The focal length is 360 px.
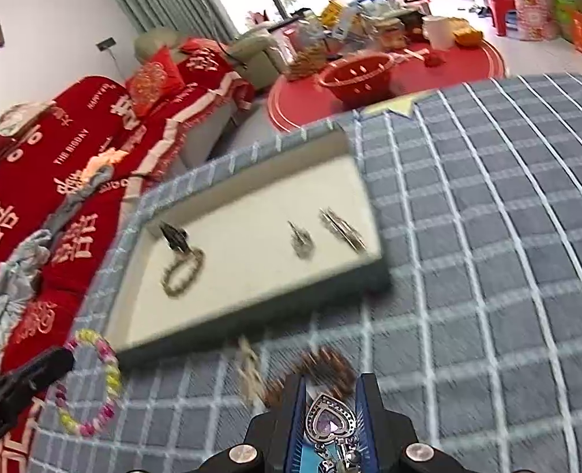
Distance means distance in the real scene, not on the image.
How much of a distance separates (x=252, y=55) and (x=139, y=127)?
3.295 feet

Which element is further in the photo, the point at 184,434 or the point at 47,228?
the point at 47,228

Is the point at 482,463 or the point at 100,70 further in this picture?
the point at 100,70

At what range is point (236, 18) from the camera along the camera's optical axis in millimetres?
3169

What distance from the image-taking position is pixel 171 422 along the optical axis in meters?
0.248

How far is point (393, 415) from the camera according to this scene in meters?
0.085

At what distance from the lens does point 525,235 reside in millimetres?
220

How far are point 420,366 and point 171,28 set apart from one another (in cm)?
365.7

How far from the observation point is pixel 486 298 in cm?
20.3

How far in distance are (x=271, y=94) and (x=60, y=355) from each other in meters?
1.081

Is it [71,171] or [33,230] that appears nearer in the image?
[33,230]

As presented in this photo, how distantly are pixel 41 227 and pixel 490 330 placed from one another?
167.5 cm

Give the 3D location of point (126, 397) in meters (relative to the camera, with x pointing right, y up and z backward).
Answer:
(-0.165, -0.148, -0.295)

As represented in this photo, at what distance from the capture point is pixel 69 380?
0.369 metres

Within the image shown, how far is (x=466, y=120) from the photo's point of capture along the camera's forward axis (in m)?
0.353

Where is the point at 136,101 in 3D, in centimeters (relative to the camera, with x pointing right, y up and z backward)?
(-101.0, 90.7, -205.3)

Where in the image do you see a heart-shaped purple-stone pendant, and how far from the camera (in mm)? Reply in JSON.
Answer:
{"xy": [332, 431], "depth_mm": 107}

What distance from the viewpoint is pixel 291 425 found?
0.084 meters
